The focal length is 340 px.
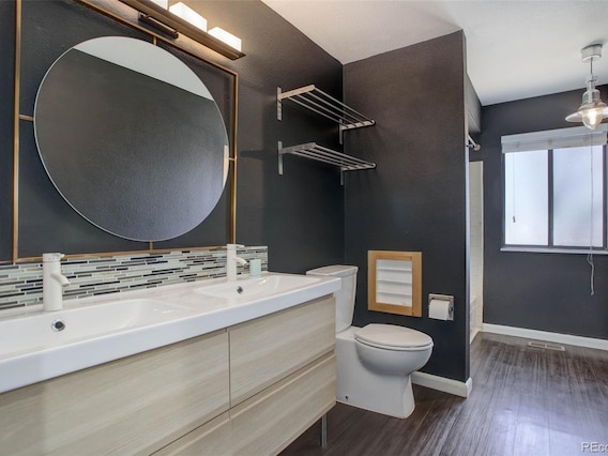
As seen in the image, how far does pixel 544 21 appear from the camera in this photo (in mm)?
2175

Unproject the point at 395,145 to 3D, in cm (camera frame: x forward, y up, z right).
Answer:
(258, 63, 70)

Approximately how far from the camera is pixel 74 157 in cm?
118

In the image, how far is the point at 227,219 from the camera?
68.6 inches

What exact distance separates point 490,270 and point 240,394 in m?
3.35

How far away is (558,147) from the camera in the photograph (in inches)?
131

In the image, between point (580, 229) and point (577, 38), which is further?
point (580, 229)

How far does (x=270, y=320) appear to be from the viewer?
4.19 feet

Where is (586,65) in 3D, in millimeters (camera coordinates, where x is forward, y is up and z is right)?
(2748, 1327, 2308)

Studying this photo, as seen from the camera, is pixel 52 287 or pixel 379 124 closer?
pixel 52 287

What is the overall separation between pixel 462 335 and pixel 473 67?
7.14ft

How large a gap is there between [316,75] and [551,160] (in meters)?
2.68

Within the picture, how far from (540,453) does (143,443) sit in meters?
1.85

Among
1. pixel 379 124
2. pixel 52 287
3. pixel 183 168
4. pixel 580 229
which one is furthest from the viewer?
pixel 580 229

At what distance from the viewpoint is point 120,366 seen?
2.71ft

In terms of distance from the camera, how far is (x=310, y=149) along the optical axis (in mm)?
2052

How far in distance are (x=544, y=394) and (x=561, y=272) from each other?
1537 millimetres

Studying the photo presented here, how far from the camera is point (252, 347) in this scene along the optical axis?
3.92ft

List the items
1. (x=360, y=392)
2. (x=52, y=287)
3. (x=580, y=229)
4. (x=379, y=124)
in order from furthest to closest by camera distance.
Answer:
(x=580, y=229) > (x=379, y=124) > (x=360, y=392) > (x=52, y=287)

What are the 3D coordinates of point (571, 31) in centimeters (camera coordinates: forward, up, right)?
(228, 133, 181)

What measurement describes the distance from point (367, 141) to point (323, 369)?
180cm

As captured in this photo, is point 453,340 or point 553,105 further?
point 553,105

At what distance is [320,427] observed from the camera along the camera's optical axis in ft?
6.21
